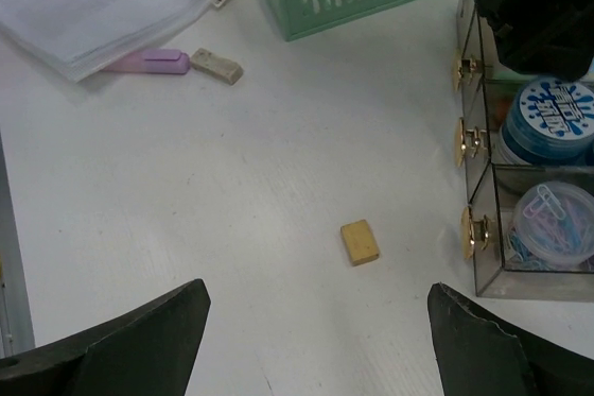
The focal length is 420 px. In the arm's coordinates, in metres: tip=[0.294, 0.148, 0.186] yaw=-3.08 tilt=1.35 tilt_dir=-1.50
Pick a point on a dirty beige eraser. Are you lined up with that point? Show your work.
Dirty beige eraser: at (222, 68)
Where the gripper would land if lowered vertically: (333, 373)
Error right in the image ~ -0.113 m
Error up in the image ~ 0.295 m
Image right, in the arm's axes = (cos(yaw), sin(yaw)) = (cos(-3.08), sin(-3.08)) = (-0.998, -0.062)
Image up, in the arm's axes = (-sin(yaw), cos(yaw)) = (0.062, -0.998)
Move = error right * image right + error up * image up = -0.113 * (-0.998, -0.062) + 0.295 * (0.062, -0.998) = (0.131, -0.287) m
Goal = tip + move = (0.294, 0.148) + (0.131, -0.287) = (0.425, -0.139) m
Length of the move = sqrt(0.131**2 + (-0.287)**2) = 0.315 m
Lined up (within 0.02 m)? 0.315 >= 0.02, so no
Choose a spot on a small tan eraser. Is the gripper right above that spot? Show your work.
Small tan eraser: at (359, 238)
Where the gripper would land if lowered vertically: (333, 373)
Error right in the image ~ 0.020 m
Error up in the image ~ 0.102 m
Image right, in the arm's axes = (cos(yaw), sin(yaw)) = (cos(-3.08), sin(-3.08)) = (-0.998, -0.062)
Image up, in the arm's axes = (-sin(yaw), cos(yaw)) = (0.062, -0.998)
Move = error right * image right + error up * image up = 0.020 * (-0.998, -0.062) + 0.102 * (0.062, -0.998) = (-0.014, -0.103) m
Goal = tip + move = (0.294, 0.148) + (-0.014, -0.103) = (0.280, 0.045) m
Length of the move = sqrt((-0.014)**2 + (-0.103)**2) = 0.104 m
Lined up (within 0.02 m)? 0.104 >= 0.02, so no
